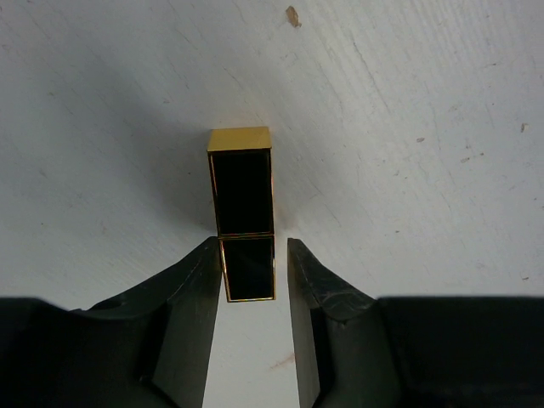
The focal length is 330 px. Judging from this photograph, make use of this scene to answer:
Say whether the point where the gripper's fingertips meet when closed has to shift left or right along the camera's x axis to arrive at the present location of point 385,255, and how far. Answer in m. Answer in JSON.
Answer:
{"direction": "right", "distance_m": 0.067}

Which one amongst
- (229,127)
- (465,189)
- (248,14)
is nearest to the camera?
(248,14)

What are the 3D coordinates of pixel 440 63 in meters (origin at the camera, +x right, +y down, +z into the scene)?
(0.066, -0.054, 0.124)

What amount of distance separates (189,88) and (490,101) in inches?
4.66

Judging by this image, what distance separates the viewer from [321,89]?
4.99 inches

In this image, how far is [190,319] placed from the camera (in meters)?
0.09

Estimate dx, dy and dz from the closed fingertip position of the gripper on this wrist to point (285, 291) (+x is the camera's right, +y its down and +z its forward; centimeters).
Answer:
(1.6, 2.9, 3.1)

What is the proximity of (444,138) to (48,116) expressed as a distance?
15.9 cm

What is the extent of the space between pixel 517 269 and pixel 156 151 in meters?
0.20

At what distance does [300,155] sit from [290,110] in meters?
0.02

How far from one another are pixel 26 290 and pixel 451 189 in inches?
8.54

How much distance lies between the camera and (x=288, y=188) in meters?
0.15

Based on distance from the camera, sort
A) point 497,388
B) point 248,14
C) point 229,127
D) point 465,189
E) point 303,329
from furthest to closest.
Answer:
1. point 465,189
2. point 229,127
3. point 248,14
4. point 303,329
5. point 497,388

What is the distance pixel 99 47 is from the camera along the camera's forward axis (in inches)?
4.55

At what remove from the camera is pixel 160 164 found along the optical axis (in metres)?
0.14

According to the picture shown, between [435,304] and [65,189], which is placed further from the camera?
[65,189]

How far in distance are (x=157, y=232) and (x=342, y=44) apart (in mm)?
112

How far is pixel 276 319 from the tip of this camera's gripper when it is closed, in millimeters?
65

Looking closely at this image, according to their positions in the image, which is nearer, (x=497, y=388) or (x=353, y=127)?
(x=497, y=388)

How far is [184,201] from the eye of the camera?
14.9cm

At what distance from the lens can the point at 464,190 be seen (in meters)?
0.15

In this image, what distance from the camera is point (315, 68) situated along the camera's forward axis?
0.403ft

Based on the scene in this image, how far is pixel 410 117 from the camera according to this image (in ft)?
0.44

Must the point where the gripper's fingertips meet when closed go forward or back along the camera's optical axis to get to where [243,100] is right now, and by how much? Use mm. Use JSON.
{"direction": "back", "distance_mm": 22}

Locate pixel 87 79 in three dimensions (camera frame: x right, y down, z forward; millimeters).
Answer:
(-65, -47, 121)

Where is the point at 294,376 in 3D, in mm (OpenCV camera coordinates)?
(19, 113, 222)

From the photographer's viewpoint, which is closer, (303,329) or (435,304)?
(435,304)
